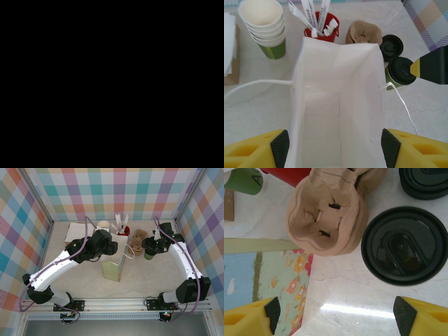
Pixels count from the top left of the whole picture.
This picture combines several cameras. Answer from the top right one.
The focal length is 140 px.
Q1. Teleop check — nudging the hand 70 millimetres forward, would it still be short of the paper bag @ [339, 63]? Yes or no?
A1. Yes.

